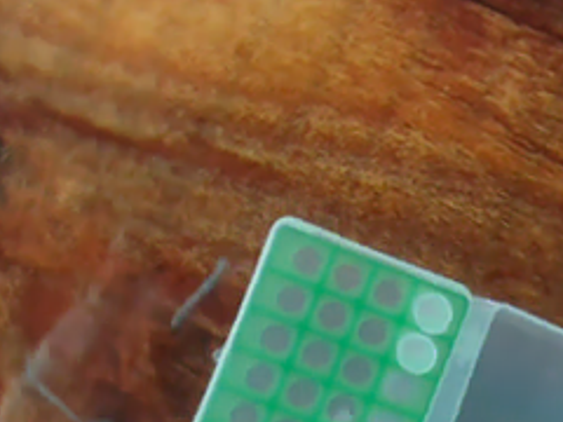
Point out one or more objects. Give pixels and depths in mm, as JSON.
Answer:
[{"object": "holder", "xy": [320, 355], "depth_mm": 425}]

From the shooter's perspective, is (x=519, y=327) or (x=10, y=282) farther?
(x=10, y=282)

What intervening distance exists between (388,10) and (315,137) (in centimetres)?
7.8

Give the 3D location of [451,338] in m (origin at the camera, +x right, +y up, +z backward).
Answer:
(0.068, -0.051, -0.425)

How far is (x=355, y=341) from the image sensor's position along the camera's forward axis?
1.393 feet

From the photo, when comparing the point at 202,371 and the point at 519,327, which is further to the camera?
the point at 202,371

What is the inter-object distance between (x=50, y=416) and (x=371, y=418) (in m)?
0.210

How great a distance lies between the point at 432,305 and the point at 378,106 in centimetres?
16.8

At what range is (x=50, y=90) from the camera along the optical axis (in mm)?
561

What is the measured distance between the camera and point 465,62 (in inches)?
21.87

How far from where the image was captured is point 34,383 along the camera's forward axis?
1.851 feet

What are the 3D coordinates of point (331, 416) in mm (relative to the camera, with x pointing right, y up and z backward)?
(20, -82, -426)

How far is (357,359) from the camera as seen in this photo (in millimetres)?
425

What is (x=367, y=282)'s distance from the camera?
1.392ft

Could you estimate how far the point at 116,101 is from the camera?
56.1 centimetres

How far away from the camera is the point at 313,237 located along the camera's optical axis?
0.426 meters

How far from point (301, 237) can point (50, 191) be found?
0.188 meters
